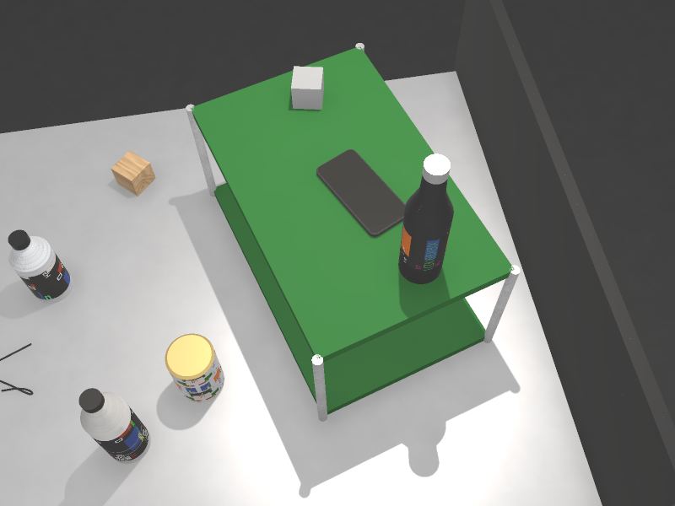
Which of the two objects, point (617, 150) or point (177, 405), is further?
point (617, 150)

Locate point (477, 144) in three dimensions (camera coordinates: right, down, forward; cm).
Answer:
(27.1, -20.9, 144.0)

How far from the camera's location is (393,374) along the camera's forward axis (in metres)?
1.190

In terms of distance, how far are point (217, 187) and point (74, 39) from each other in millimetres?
1646

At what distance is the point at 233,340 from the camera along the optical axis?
124.1 cm

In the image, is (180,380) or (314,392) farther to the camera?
(314,392)

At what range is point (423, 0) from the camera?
109.34 inches

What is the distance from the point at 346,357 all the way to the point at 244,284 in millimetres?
227

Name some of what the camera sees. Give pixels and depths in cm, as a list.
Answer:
- bottle [427, 223]: 89.5 cm

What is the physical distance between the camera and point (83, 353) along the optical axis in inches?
48.52

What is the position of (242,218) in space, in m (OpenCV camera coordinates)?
(-0.171, -0.063, 1.342)

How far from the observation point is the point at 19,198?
1390 mm

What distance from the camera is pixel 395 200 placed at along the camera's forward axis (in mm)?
1080

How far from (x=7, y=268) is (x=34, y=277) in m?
0.149

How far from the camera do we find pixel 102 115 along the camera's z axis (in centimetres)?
251.9

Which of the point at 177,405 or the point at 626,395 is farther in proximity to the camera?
the point at 177,405

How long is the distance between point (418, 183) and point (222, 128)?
0.317 metres

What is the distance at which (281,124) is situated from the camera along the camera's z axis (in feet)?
3.820
